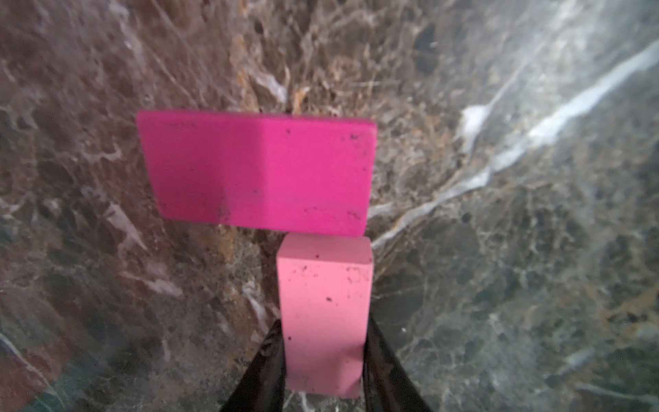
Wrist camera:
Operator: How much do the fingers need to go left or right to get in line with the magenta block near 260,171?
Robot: left by 0.6 inches
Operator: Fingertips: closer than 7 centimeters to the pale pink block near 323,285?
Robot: yes
